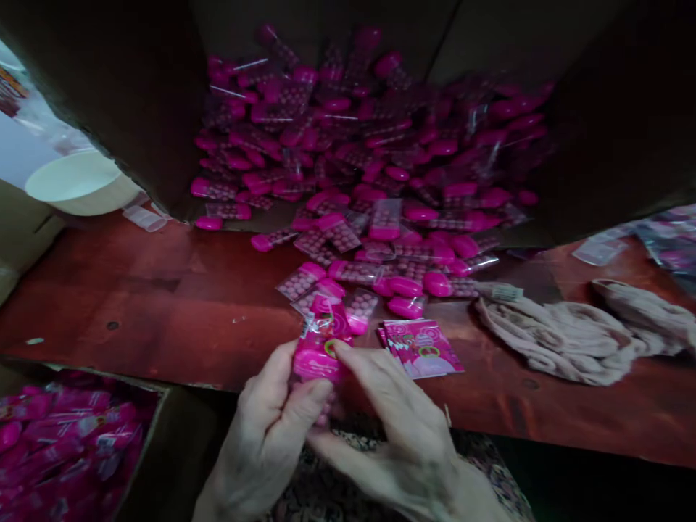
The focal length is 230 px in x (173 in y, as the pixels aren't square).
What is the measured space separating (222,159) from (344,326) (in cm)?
39.5

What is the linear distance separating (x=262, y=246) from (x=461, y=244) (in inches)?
10.42

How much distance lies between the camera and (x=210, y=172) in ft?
1.097

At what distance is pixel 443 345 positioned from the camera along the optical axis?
0.293m

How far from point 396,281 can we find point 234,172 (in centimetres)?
34.5

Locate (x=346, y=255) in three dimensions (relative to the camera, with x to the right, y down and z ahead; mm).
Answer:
(-4, -10, 329)

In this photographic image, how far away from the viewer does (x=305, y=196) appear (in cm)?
37.6

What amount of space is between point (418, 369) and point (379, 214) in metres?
0.244

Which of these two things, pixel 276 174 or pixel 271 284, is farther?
pixel 276 174

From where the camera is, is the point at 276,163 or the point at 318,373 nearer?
the point at 318,373

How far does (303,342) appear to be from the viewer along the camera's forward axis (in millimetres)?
157

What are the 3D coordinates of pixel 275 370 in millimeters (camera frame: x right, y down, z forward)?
(-47, 95, 143)

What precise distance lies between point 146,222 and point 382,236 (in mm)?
366

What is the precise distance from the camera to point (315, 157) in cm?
38.6

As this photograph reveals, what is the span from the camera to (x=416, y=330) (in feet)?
0.969

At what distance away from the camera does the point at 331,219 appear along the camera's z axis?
31.2 cm

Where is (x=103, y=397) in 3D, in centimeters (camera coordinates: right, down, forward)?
(-37.7, 28.8, 27.2)

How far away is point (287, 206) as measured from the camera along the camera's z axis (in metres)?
0.372

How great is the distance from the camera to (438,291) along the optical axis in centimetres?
30.8

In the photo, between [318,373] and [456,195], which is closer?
[318,373]

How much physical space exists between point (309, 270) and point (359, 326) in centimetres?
10.9
